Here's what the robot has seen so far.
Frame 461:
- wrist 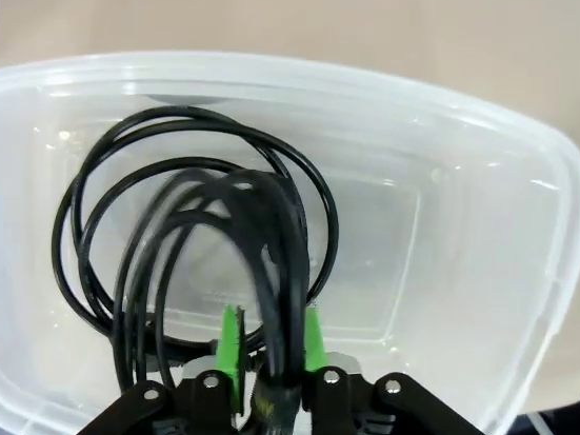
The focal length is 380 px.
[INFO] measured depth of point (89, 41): 21.8 cm
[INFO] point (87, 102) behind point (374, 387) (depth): 11.1 cm
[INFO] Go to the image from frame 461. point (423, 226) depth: 25.0 cm
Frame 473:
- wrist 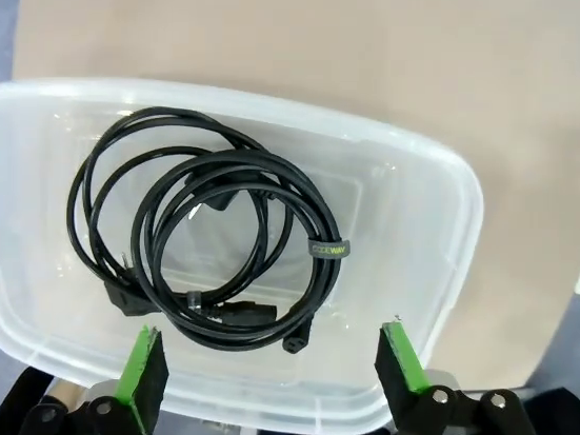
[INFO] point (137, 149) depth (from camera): 29.4 cm
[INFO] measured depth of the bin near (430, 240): 23.9 cm
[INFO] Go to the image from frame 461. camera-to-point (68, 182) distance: 23.8 cm
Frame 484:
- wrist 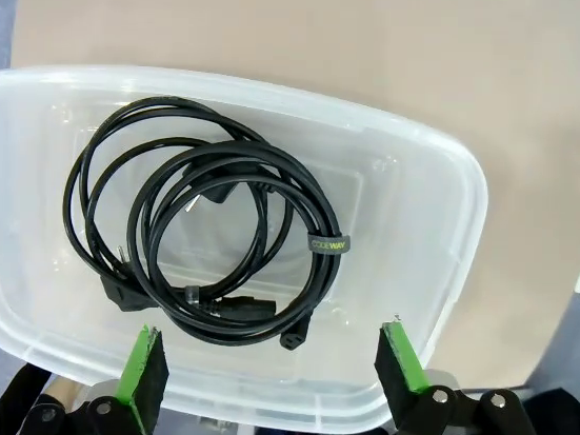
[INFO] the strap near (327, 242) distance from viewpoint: 26.3 cm
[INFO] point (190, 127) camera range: 28.6 cm
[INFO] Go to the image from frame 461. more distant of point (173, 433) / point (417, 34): point (417, 34)
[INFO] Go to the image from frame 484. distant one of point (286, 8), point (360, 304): point (360, 304)
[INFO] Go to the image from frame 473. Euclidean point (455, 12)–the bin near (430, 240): 18.5 cm
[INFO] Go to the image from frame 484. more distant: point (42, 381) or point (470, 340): point (42, 381)
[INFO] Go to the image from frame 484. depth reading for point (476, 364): 37.0 cm
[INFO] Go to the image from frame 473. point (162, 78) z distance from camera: 27.8 cm
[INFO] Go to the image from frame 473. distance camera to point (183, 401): 24.1 cm
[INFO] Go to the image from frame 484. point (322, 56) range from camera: 27.1 cm
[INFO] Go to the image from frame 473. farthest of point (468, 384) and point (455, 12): point (468, 384)
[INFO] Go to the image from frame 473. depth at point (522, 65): 26.8 cm
